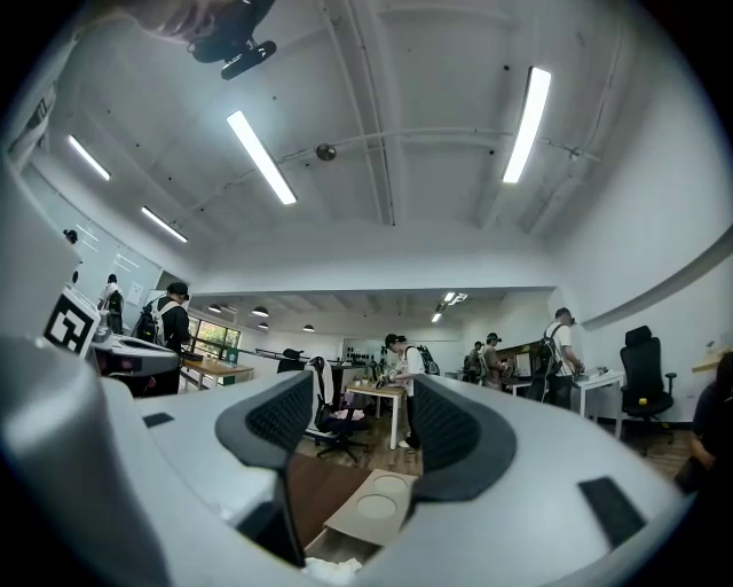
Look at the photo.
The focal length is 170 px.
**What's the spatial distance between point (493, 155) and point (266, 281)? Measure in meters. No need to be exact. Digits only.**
4.22

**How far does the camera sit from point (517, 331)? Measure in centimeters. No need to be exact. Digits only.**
322

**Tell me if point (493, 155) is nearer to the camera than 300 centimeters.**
yes

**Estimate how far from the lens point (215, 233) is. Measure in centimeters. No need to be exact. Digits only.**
376

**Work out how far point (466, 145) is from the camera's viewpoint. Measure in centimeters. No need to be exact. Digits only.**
158

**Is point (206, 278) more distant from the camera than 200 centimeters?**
yes

